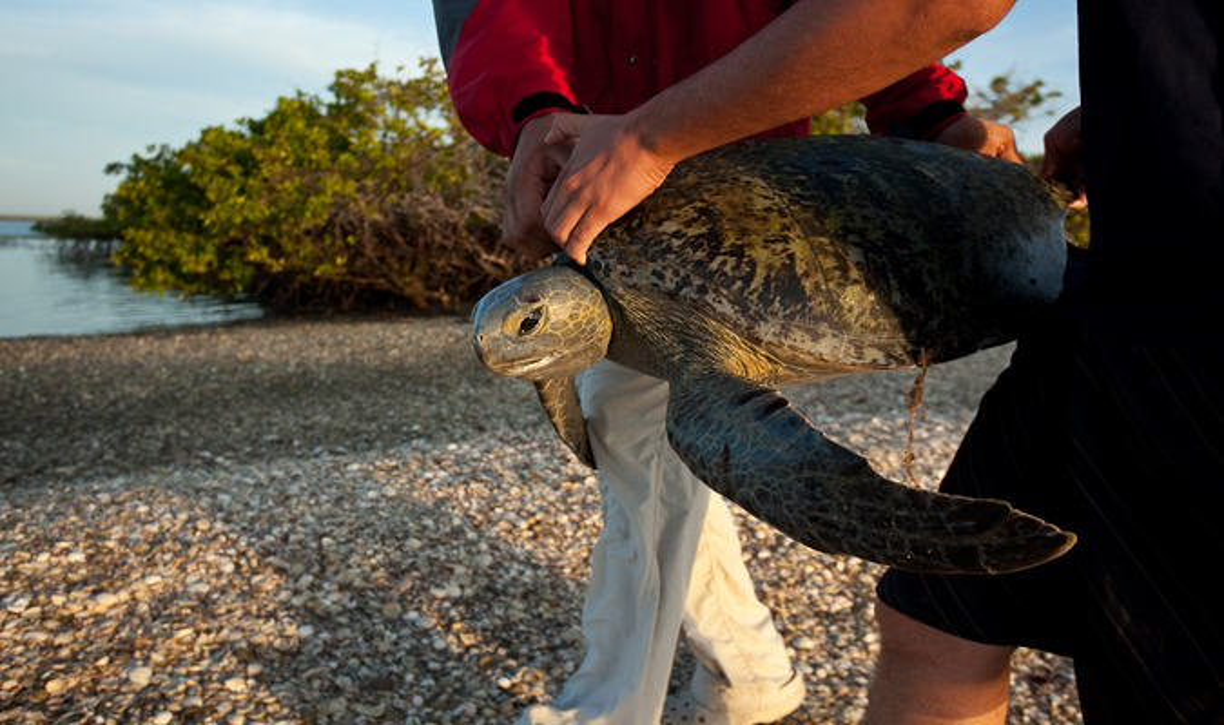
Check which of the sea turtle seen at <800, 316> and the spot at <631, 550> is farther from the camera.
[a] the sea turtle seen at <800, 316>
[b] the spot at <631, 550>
b
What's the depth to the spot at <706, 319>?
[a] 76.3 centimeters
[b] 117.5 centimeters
b
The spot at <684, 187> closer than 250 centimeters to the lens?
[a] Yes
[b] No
a
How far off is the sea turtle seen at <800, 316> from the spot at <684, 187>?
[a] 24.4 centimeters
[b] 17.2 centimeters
a
